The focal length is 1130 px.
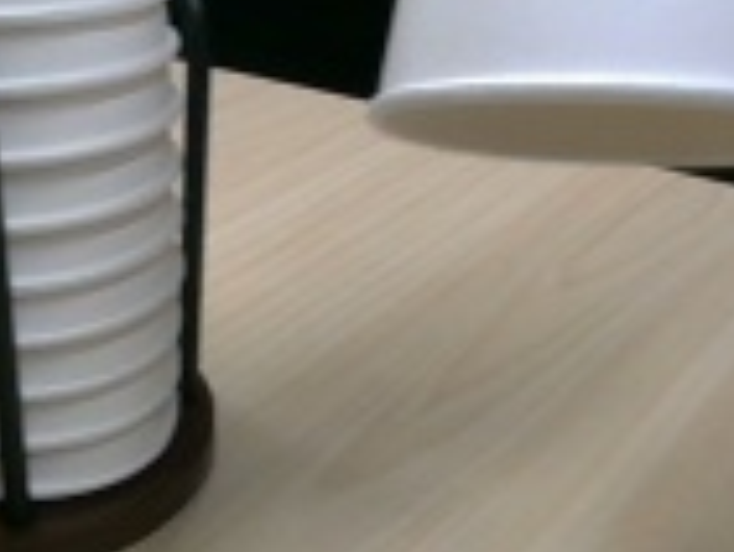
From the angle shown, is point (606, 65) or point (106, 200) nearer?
point (606, 65)

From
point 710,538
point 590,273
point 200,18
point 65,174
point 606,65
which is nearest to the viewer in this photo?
point 606,65

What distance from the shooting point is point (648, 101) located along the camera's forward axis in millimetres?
176

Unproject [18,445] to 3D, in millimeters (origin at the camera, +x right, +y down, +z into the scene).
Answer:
(-78, 38, 248)

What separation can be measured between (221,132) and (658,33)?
37.5 cm

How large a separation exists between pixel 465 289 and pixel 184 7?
16.8cm

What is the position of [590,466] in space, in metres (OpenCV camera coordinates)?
(0.058, 0.050, 0.315)

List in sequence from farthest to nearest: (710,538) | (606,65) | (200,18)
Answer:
(710,538), (200,18), (606,65)

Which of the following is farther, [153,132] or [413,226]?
[413,226]

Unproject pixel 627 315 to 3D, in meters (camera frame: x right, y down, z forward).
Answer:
(0.084, 0.012, 0.392)

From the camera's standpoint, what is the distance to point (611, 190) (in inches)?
19.04

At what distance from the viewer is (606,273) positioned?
0.417 m

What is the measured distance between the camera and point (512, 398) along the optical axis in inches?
13.50

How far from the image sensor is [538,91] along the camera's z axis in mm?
177

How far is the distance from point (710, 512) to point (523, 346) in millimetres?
86

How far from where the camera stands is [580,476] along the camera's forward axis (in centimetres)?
31.1

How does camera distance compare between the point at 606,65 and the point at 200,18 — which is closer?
the point at 606,65

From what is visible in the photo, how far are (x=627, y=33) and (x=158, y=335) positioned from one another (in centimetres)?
14.2

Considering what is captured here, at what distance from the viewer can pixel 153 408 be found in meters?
0.276

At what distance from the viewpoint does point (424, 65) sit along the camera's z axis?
0.189 metres

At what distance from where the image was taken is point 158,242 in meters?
0.261

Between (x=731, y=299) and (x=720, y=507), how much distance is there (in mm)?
118

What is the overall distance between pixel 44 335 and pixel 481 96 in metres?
0.116
